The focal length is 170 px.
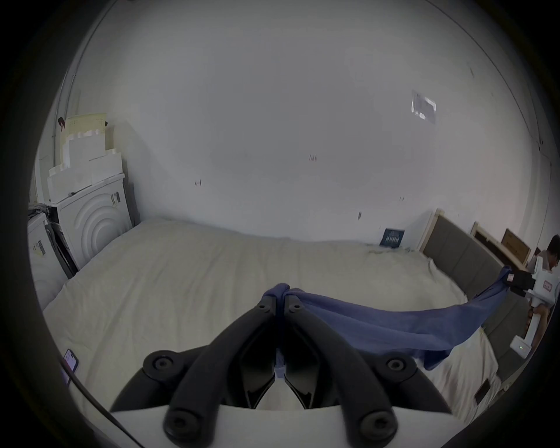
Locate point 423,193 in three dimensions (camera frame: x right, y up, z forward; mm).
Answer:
(958, 209, 819)

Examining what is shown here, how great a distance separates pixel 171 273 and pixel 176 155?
70.0 centimetres

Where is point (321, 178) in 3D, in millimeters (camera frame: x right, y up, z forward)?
(219, 245, 851)

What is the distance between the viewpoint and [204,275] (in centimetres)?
59.9

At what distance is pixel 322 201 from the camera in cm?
90.5

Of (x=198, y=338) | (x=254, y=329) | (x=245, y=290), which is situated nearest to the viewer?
(x=254, y=329)

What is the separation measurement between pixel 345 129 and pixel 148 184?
1309 millimetres

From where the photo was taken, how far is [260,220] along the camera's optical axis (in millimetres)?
978

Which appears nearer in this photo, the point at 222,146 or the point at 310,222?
the point at 222,146

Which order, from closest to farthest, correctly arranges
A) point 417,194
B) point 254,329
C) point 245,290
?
point 254,329 < point 245,290 < point 417,194

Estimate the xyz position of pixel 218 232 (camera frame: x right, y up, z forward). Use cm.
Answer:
(-36.3, -4.9, 93.1)

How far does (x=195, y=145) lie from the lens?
2.623 ft

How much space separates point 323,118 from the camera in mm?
710

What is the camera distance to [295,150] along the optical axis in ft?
2.605

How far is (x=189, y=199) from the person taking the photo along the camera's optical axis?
94.9 centimetres

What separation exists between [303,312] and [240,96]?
0.955 metres

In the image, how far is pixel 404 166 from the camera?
0.769 m

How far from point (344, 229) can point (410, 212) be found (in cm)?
49.7

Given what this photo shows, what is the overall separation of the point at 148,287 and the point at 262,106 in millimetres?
970

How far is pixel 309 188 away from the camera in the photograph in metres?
0.878

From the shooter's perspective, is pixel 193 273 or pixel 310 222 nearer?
pixel 193 273

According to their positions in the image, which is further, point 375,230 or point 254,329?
point 375,230

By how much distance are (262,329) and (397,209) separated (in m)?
1.126
